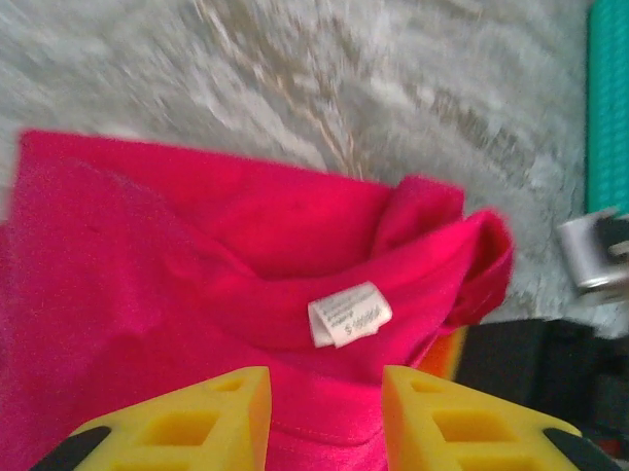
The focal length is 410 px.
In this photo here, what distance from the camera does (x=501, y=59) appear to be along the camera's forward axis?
0.320 m

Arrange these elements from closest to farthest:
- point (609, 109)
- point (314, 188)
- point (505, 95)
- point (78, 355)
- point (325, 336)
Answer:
point (78, 355)
point (325, 336)
point (314, 188)
point (505, 95)
point (609, 109)

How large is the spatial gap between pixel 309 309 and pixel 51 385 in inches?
4.00

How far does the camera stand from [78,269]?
0.151 meters

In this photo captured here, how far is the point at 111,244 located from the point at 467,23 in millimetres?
293

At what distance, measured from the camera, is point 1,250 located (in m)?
0.144

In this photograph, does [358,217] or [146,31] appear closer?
[146,31]

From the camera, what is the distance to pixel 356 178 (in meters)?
0.233

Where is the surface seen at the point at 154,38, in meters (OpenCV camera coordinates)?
(-0.072, -0.089, 0.181)

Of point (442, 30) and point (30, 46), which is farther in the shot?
point (442, 30)

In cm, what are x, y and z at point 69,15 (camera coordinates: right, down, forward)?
(-10.0, -8.9, 16.4)

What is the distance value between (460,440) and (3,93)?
0.186 meters

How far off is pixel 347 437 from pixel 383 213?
0.117 m

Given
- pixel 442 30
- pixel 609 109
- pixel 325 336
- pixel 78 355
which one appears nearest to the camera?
pixel 78 355

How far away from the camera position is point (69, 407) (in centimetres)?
14.7

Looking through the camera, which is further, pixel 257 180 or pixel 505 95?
pixel 505 95

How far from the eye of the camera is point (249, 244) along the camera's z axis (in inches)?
7.50

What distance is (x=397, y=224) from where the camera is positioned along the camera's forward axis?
22.1 cm

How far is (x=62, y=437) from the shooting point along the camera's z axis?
0.145m

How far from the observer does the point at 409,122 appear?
25.9cm

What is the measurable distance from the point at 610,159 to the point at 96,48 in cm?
39.0

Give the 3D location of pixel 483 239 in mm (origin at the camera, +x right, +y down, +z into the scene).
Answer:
(95, 2, 225)

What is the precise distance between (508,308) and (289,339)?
192 mm
